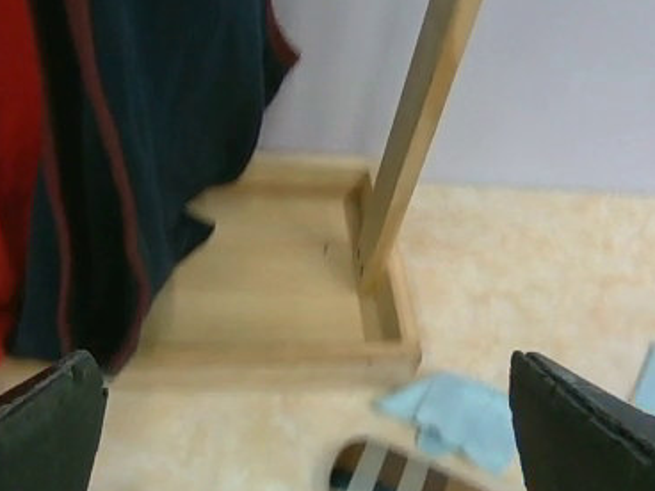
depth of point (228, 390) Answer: 56.6cm
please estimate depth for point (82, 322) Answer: 33.0cm
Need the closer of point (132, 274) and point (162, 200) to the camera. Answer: Point (132, 274)
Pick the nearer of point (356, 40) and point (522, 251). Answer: Point (356, 40)
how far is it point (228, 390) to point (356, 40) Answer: 32.8cm
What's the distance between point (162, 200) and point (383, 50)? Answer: 29.2cm
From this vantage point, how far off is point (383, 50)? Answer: 64.5cm
